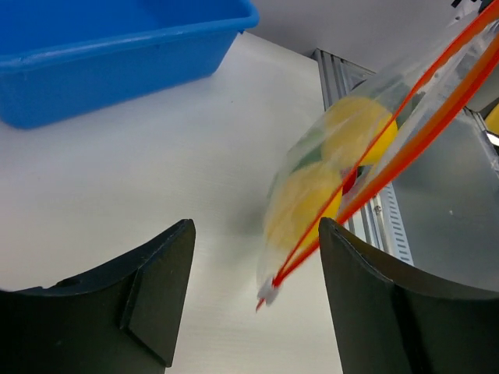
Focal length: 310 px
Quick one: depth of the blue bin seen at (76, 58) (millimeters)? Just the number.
293
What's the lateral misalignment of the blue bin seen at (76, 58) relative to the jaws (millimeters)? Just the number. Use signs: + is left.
175
